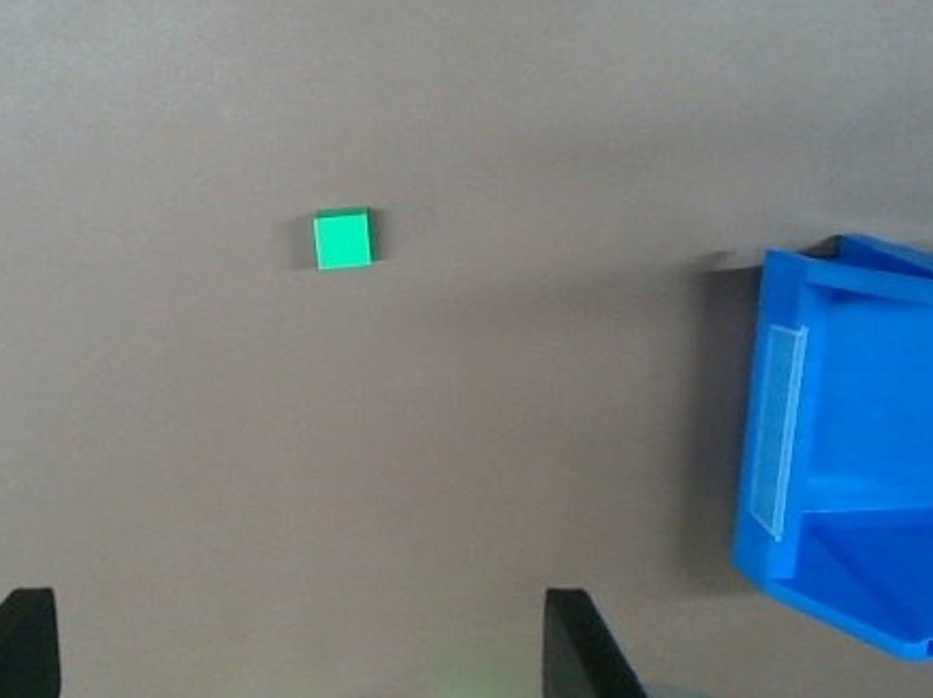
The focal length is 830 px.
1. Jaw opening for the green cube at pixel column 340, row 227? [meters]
0.036 m.
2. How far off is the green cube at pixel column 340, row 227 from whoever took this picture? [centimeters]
53.7 cm.
